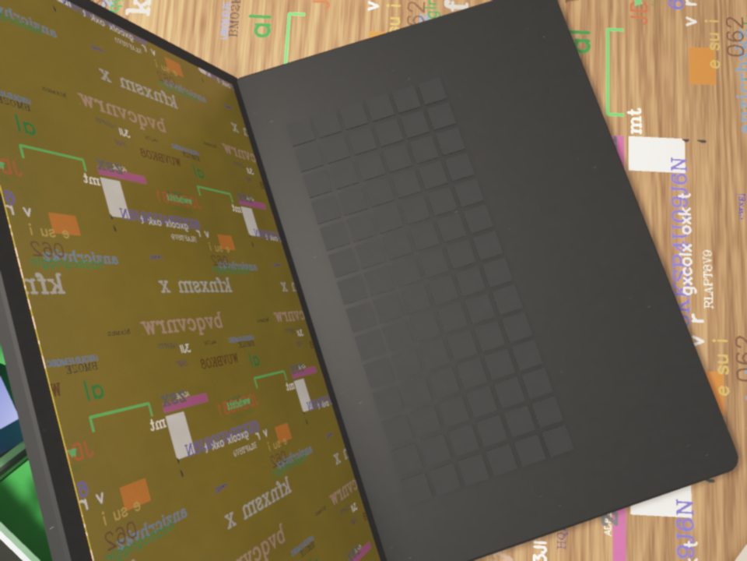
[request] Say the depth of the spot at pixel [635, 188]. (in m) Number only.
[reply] 0.443
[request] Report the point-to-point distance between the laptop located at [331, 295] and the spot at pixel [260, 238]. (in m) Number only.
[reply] 0.062
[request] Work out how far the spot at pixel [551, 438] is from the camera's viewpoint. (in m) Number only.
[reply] 0.405
